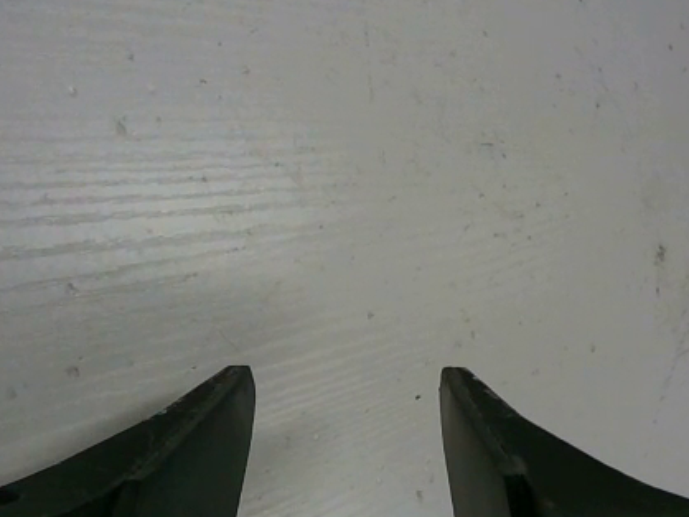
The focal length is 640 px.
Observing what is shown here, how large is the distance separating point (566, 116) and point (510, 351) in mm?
105

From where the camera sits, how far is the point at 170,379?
0.162 m

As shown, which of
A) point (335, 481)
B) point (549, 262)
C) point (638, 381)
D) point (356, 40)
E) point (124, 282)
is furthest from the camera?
point (638, 381)

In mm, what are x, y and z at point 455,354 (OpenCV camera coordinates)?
(38, 33, 216)

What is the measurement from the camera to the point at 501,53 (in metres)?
0.250

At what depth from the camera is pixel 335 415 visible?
0.187m

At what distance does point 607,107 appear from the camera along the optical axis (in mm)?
286

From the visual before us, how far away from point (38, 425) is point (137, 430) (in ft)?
0.182

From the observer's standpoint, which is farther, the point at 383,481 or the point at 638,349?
the point at 638,349

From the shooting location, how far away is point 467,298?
0.223m

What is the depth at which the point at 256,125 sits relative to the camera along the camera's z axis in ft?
0.611

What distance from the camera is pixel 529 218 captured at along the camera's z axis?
0.247 metres

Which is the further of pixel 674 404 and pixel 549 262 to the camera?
pixel 674 404

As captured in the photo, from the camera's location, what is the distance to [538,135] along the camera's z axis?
0.256 meters

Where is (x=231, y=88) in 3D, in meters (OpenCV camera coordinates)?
(-0.031, -0.047, 0.183)

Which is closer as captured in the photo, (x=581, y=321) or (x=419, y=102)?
(x=419, y=102)

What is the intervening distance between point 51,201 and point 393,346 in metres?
0.105

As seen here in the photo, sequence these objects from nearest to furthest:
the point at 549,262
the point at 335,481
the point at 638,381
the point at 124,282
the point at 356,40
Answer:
the point at 124,282, the point at 335,481, the point at 356,40, the point at 549,262, the point at 638,381

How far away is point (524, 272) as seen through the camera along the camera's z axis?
0.241 meters

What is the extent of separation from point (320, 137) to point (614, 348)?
159 millimetres

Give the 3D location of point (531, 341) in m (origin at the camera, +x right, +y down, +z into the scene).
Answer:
(0.071, 0.031, 0.238)

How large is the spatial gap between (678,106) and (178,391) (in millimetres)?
286

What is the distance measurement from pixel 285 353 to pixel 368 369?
0.029 metres
